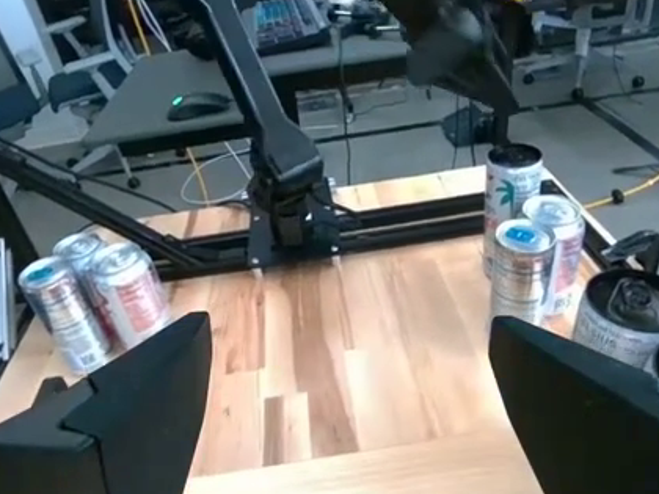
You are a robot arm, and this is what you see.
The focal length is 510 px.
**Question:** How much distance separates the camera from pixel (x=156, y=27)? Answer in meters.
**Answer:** roughly 2.614m

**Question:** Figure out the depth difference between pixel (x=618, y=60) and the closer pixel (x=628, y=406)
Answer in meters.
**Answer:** roughly 3.435m

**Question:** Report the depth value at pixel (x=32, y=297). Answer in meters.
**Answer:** roughly 0.502m

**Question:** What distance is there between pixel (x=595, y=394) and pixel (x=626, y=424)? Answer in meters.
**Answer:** roughly 0.006m

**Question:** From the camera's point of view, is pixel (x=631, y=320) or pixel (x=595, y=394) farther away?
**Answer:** pixel (x=631, y=320)

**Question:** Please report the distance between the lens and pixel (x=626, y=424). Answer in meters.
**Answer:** roughly 0.068m

